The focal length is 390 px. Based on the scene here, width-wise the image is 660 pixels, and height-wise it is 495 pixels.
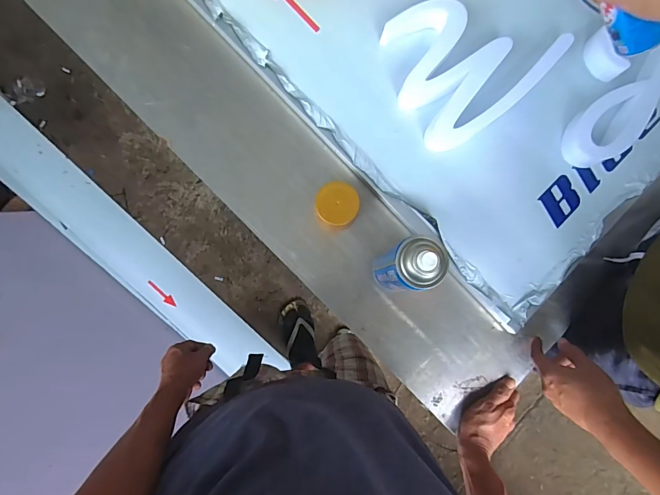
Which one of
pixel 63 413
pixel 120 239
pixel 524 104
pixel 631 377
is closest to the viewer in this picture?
pixel 631 377

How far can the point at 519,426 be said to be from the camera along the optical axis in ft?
4.357

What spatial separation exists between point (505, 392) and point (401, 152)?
15.59 inches

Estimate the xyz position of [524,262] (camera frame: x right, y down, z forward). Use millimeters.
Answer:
(304, 23, 592)

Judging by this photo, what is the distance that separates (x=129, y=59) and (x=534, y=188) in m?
0.652

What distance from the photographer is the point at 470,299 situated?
0.590 metres

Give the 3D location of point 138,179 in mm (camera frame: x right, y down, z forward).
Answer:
(-639, -226, 1372)

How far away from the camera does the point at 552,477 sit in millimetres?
1296

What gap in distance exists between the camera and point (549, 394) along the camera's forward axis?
51.2 cm

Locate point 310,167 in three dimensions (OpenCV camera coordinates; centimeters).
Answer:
(-2.9, -12.3, 60.9)

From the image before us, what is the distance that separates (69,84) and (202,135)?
1.109 metres

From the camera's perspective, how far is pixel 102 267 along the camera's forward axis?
1.246 metres

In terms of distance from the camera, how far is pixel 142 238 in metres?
1.330

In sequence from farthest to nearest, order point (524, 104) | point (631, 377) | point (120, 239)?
point (120, 239) > point (524, 104) > point (631, 377)

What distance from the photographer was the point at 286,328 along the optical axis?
131.8 cm

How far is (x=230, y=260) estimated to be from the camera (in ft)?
4.457

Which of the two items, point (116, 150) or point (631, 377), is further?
point (116, 150)

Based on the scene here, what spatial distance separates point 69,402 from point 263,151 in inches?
31.25

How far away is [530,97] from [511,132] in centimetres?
6.7

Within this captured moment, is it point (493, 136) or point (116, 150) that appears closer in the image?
point (493, 136)

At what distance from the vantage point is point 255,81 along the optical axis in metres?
0.604

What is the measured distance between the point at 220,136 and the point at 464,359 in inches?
19.90
